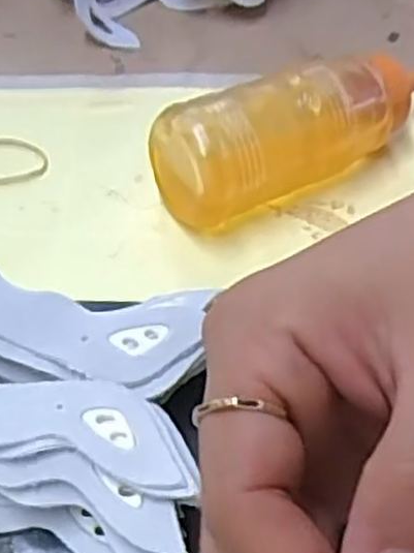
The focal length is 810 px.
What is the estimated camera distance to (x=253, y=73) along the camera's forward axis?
1.430 feet

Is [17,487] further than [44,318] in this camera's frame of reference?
No

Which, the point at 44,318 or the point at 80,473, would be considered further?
the point at 44,318

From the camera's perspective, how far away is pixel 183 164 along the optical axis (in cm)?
33.6

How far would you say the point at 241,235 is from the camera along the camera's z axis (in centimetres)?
35.4

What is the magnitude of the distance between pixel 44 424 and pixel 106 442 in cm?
2.0

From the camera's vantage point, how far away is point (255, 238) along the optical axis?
0.352 m

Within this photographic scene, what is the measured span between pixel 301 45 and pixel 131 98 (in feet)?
0.320

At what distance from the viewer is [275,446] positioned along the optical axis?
14.9 cm

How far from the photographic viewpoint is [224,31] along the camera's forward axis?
45.4cm

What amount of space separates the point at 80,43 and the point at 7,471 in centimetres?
27.3

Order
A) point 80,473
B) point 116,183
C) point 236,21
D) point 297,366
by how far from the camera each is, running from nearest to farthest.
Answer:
point 297,366 < point 80,473 < point 116,183 < point 236,21

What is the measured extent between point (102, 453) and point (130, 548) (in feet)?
0.093

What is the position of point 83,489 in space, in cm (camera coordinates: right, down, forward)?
(-3.6, 6.2, 22.9)

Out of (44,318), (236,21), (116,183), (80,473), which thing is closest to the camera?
(80,473)

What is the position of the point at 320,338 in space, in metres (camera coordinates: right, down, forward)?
(0.021, 0.012, 0.158)

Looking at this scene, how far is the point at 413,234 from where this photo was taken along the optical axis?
0.169 m

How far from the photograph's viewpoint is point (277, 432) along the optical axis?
5.94 inches

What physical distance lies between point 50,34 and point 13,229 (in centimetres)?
13.7

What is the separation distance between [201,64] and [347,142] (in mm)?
110

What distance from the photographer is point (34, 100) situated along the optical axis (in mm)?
413

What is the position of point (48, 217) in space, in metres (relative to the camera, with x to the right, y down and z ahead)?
(-0.070, -0.026, 0.360)

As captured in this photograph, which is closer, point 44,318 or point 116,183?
point 44,318
